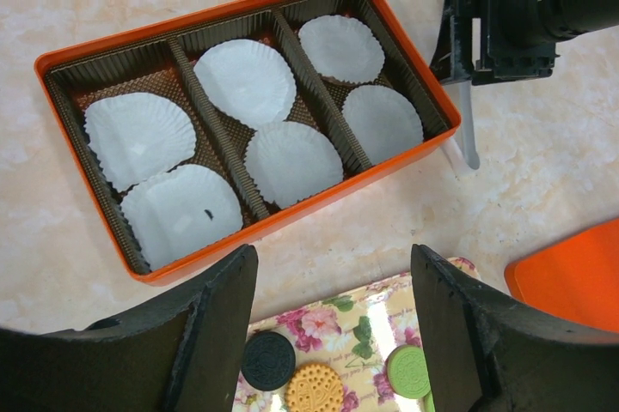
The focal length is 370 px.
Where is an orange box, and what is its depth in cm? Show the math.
Pixel: (148, 53)
Edge pixels: (86, 181), (399, 24)
Size in pixels = √((399 - 86)² + (181 - 24)²) = 350 px
Physical size ≈ 33.3 cm
Depth = focal length × physical size / size in pixels = 370 × 33.3 / 350 = 35.2 cm
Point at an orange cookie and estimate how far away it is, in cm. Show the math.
Pixel: (315, 392)
Edge pixels: (287, 387), (342, 387)
Size in pixels = 342 - 287 = 55 px
Physical size ≈ 4.6 cm
Depth = focal length × physical size / size in pixels = 370 × 4.6 / 55 = 30.9 cm
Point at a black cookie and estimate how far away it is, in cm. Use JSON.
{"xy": [269, 356], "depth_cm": 30.7}
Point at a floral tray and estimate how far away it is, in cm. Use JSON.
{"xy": [346, 330], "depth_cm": 33.5}
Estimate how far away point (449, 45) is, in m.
0.350
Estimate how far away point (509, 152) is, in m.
0.437
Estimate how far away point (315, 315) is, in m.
0.334
